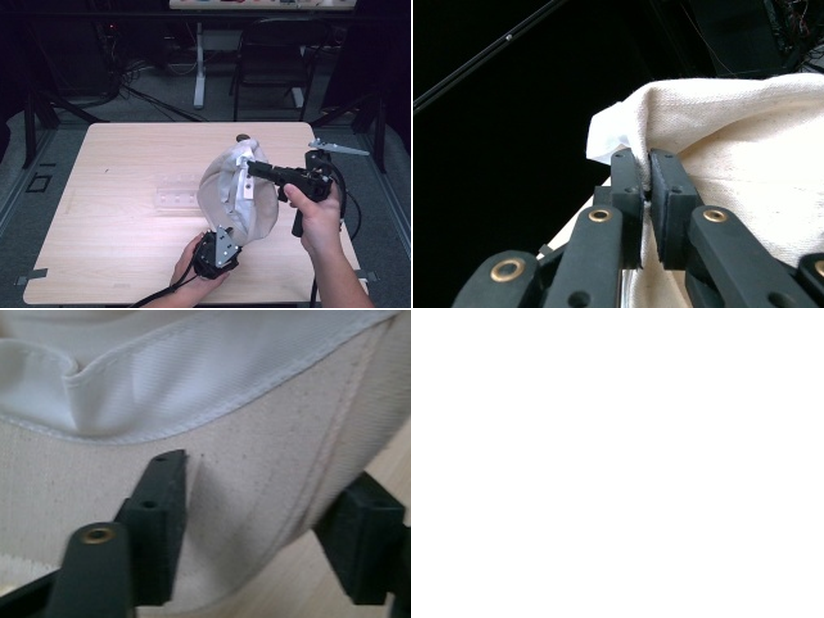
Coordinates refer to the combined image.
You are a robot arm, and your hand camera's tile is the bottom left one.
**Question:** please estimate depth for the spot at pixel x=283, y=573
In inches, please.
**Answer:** 6.6 inches

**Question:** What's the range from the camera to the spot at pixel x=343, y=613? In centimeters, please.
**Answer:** 14.8 centimeters

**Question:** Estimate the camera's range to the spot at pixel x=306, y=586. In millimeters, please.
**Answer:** 161 millimeters

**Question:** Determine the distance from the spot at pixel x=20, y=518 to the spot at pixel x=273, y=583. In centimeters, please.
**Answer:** 12.1 centimeters

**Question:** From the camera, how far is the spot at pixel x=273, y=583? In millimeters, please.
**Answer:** 166 millimeters

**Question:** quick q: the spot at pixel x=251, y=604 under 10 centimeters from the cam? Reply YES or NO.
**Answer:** NO

